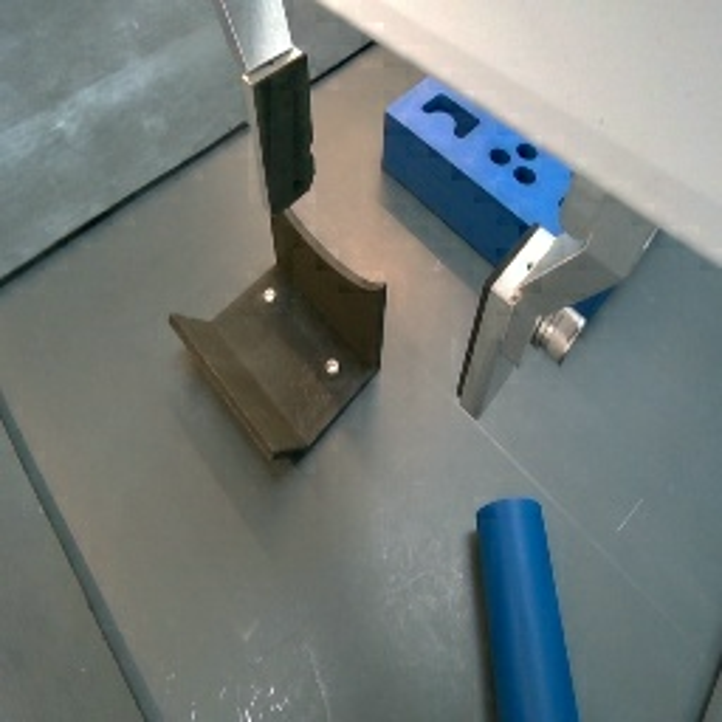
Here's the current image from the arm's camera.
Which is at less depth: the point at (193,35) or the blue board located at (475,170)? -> the blue board located at (475,170)
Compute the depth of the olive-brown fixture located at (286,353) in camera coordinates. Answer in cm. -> ~34.4 cm
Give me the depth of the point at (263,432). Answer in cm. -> ~28.4 cm
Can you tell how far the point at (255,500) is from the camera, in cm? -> ~30.0 cm
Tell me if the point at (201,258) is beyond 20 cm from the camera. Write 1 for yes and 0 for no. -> 1
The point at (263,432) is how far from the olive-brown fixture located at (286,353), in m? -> ~0.072 m
